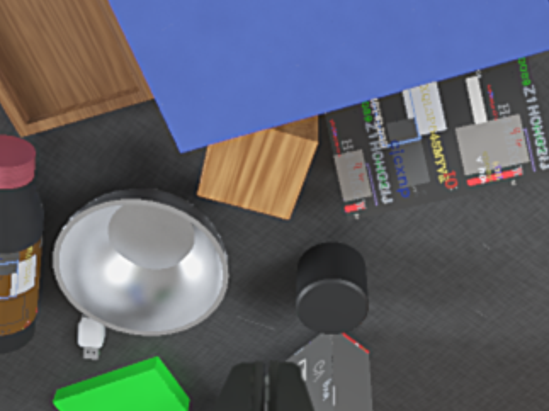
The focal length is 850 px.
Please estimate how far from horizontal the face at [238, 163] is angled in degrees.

0

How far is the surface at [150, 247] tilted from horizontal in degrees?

0

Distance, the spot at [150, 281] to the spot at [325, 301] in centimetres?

10.7

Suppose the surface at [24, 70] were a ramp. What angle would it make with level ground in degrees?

0

